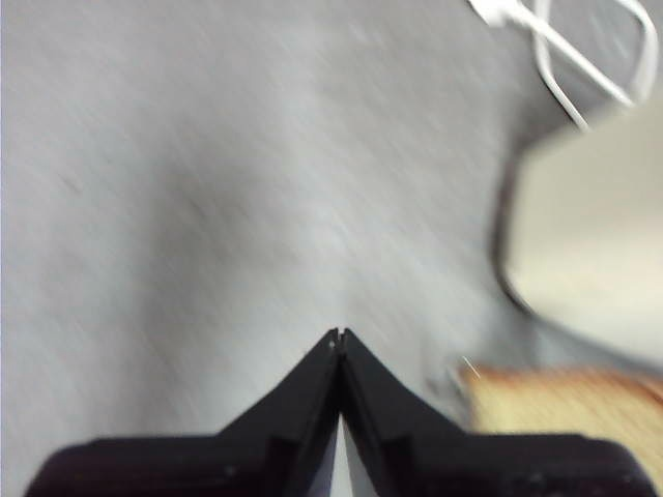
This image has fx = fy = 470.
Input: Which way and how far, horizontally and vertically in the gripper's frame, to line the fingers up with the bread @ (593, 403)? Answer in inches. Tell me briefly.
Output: It's 5.5 inches right and 3.8 inches down.
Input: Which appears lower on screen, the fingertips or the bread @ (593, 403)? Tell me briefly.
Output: The bread @ (593, 403) is lower in the picture.
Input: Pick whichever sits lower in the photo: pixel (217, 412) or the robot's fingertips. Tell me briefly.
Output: Pixel (217, 412) is lower in the photo.
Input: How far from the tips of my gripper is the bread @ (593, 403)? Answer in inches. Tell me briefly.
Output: The bread @ (593, 403) lies roughly 7.7 inches from the fingertips.
